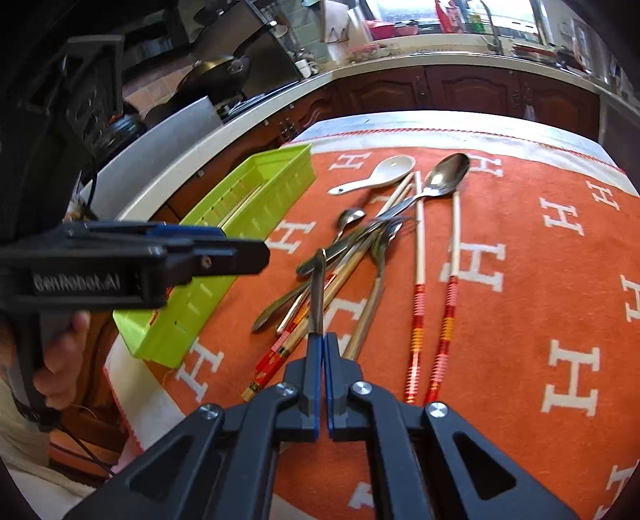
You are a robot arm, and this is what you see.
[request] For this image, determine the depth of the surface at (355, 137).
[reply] Looks like 35.1 centimeters.
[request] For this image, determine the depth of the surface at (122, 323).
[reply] Looks like 19.4 centimeters.
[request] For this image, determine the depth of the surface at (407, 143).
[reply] Looks like 28.7 centimeters.
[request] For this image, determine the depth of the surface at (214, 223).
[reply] Looks like 30.1 centimeters.
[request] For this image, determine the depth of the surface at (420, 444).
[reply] Looks like 6.1 centimeters.
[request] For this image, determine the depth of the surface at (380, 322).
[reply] Looks like 14.9 centimeters.
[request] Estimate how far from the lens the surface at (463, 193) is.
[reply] 19.3 centimeters or so.
